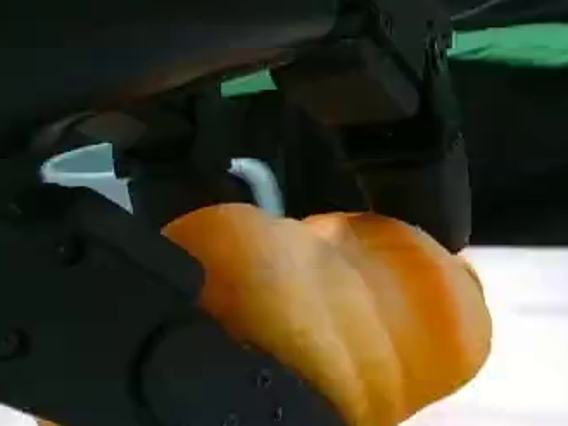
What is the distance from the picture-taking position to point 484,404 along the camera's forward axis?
25.6 centimetres

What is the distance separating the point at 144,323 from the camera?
9.2cm

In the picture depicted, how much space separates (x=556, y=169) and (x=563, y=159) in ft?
0.035

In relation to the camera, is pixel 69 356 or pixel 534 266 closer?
pixel 69 356

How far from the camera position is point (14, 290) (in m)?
0.083

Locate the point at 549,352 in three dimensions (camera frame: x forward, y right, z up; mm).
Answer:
(285, 115, -61)

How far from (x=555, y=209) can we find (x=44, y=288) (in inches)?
22.43

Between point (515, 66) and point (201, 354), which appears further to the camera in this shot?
point (515, 66)

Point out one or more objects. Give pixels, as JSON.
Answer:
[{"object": "bread", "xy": [340, 309]}]

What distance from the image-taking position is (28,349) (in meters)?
0.085

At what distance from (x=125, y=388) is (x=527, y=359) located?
0.761 ft

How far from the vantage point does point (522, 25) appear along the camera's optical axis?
0.753 m

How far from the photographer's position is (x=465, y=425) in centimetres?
24.6

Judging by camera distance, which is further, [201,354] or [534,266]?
[534,266]

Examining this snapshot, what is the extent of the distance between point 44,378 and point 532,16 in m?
0.791

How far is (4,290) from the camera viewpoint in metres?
0.082

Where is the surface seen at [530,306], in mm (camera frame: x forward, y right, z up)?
(328, 122, -46)

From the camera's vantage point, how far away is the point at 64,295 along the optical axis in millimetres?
86
